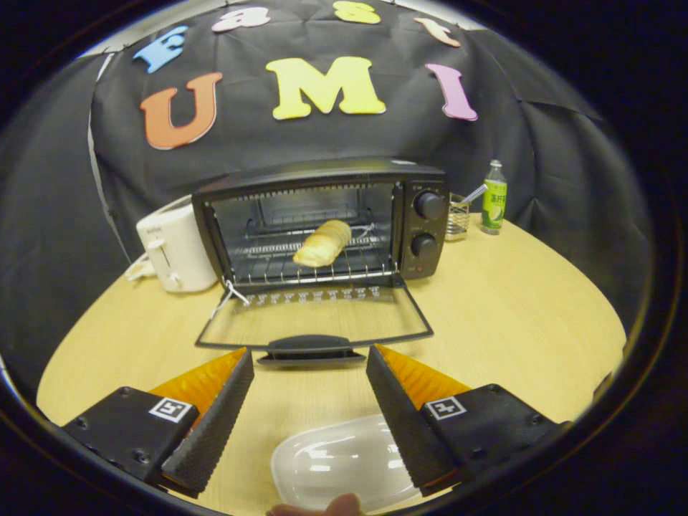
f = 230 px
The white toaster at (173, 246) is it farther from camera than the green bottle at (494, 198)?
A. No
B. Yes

A.

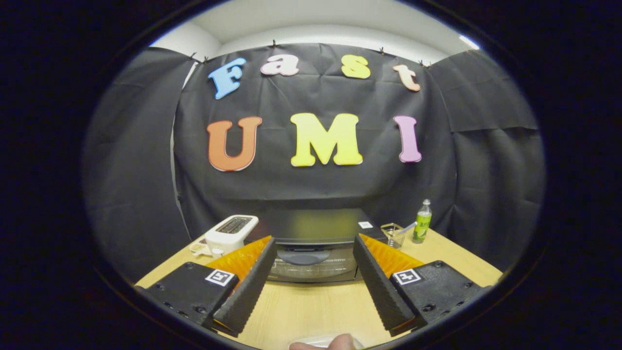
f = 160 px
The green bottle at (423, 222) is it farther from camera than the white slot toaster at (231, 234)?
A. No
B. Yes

B.

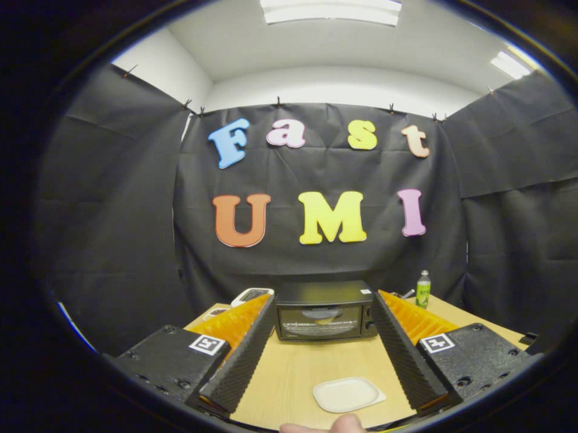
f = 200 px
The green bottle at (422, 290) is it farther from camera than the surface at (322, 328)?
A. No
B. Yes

B.

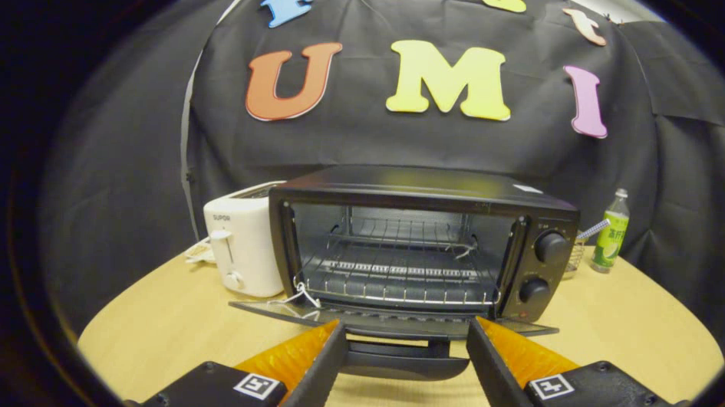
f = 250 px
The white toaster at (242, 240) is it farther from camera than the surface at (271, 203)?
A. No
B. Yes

B.

